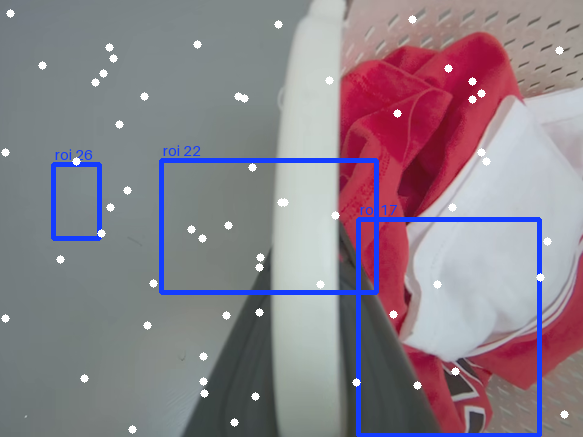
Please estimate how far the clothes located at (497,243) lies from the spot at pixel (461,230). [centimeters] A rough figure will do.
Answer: Approx. 3 centimetres.
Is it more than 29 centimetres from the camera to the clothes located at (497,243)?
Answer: No.
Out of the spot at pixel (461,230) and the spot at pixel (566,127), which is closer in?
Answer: The spot at pixel (461,230).
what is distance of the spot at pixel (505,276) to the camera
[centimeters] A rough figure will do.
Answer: Approx. 15 centimetres.
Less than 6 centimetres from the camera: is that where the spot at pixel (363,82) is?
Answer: No.
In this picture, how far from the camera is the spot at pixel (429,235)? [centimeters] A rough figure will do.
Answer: Approx. 13 centimetres.
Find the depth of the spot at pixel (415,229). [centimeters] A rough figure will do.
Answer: Approx. 13 centimetres.
